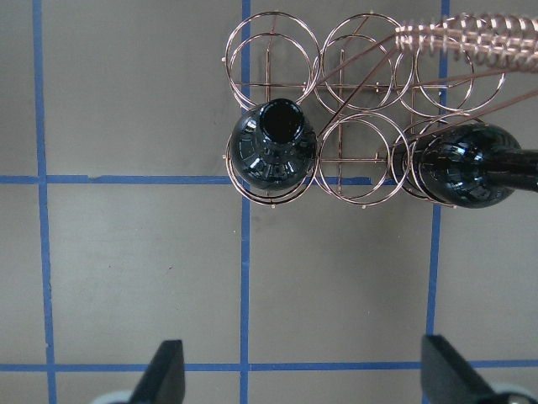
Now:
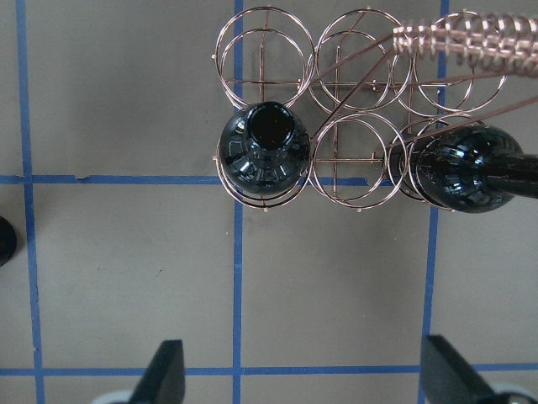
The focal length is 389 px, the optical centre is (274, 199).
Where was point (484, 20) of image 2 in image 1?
[478, 20]
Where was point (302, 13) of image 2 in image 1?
[308, 18]
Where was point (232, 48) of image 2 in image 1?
[240, 52]
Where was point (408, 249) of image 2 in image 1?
[411, 247]
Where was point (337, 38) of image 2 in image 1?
[341, 42]
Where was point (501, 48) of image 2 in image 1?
[494, 45]
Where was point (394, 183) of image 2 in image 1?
[397, 181]
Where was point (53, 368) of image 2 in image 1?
[65, 363]
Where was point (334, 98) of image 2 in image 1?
[338, 99]
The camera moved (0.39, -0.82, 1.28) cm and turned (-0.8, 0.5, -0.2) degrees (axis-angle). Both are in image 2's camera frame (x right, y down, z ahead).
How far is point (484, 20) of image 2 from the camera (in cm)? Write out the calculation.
Match in image 1: (478, 20)
Lens distortion: small
Corrected for the turn = (478, 20) rotated by (0.8, -0.5, 0.2) degrees = (476, 15)
Disparity in x = 476 - 484 = -8 px, too small to triangulate
Estimated depth: about 13.4 cm
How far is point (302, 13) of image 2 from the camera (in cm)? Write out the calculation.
Match in image 1: (308, 18)
Lens distortion: small
Corrected for the turn = (308, 18) rotated by (0.8, -0.5, 0.2) degrees = (305, 12)
Disparity in x = 305 - 302 = 3 px, too small to triangulate
Estimated depth: about 44.0 cm
